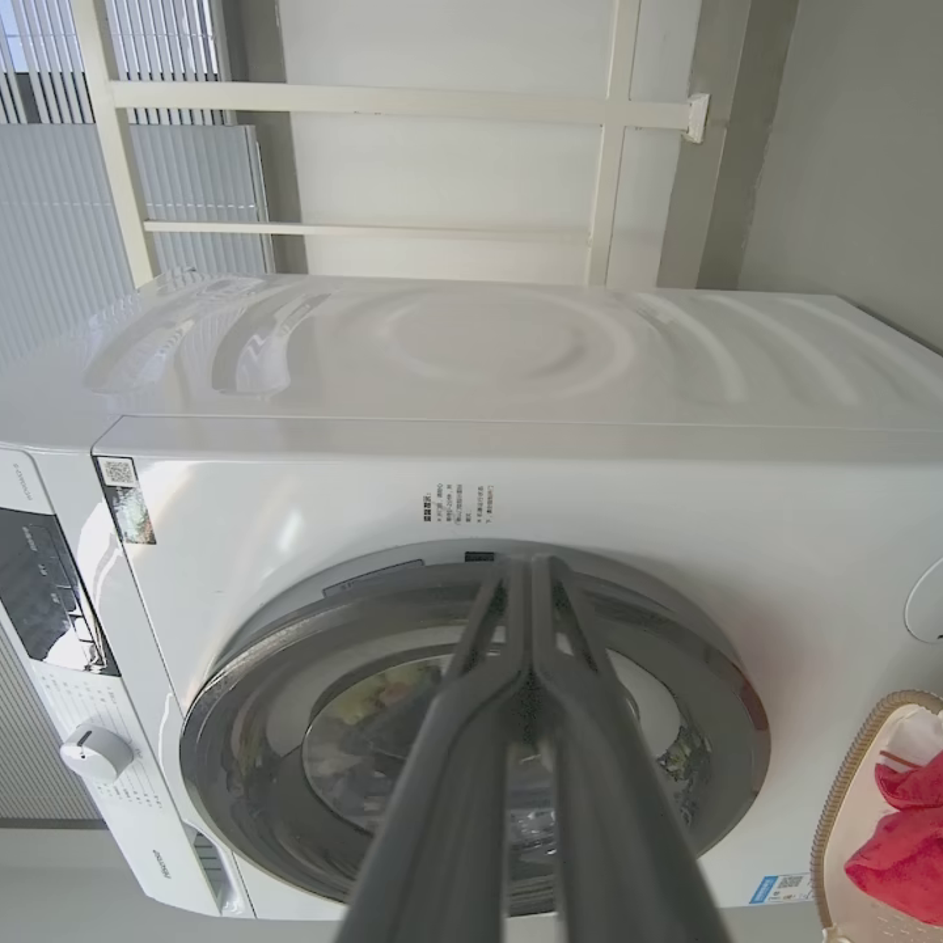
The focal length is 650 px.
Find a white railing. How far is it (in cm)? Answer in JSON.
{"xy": [612, 113], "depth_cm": 97.0}
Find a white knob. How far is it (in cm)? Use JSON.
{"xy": [94, 751], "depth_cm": 51.2}
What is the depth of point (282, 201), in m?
1.058
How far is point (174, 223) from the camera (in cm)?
103.8
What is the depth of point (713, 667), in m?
0.429
